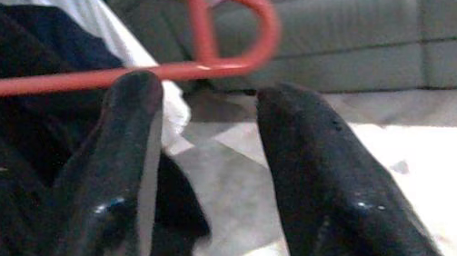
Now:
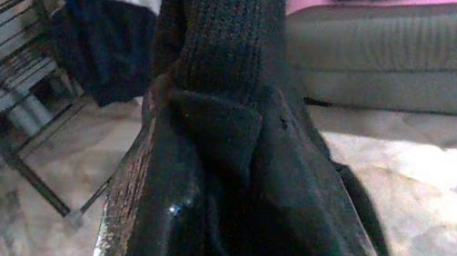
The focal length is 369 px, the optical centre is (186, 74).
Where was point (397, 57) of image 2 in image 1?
[324, 38]
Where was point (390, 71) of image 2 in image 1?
[321, 53]
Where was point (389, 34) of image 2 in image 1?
[312, 16]
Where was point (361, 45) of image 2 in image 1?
[287, 30]
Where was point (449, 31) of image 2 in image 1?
[368, 6]
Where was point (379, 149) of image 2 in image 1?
hidden
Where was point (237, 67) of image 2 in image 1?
moved
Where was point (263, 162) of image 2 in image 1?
on the gripper
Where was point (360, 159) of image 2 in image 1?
hidden
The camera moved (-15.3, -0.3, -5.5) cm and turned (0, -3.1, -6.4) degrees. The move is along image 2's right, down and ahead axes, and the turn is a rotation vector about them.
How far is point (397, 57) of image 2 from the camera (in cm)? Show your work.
In image 1: (324, 38)
Lens distortion: small
Without the rotation = (324, 38) rotated by (0, 3.1, 6.4) degrees = (350, 54)
Shift in x = 350 - 397 = -47 px
Pixels from centre = 350 - 186 = 164 px
Depth = (focal length × move right - pixels from centre × move ahead) / shift = (369 × (-15.3) - 164 × (-5.5)) / (-47) = (-5645.7 - (-902)) / (-47) = -4743.7 / (-47) = 100.9 cm
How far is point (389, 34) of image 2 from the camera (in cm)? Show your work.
In image 1: (312, 16)
Lens distortion: small
Without the rotation = (312, 16) rotated by (0, 3.1, 6.4) degrees = (341, 31)
Shift in x = 341 - 389 = -48 px
Pixels from centre = 341 - 186 = 155 px
Depth = (focal length × move right - pixels from centre × move ahead) / shift = (369 × (-15.3) - 155 × (-5.5)) / (-48) = (-5645.7 - (-852.5)) / (-48) = -4793.2 / (-48) = 99.9 cm
